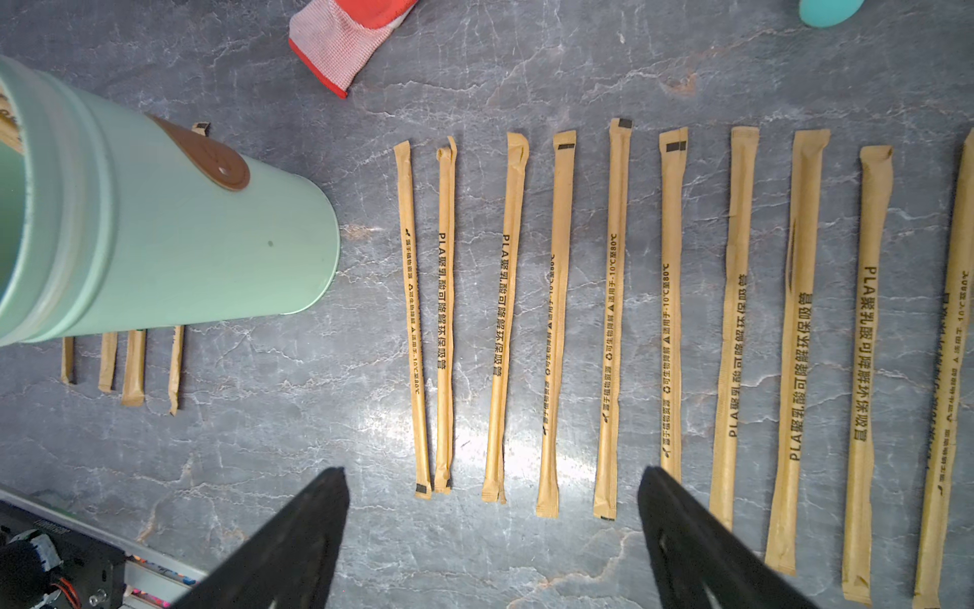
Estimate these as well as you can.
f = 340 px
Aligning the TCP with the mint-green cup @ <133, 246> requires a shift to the left.
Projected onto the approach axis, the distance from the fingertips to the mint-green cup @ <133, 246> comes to 2.8 inches.
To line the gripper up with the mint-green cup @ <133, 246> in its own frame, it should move 5.8 inches left and 1.7 inches up.
